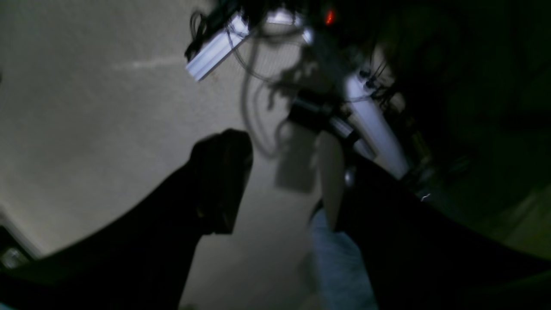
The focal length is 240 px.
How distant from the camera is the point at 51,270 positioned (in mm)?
45

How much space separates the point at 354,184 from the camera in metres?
0.081
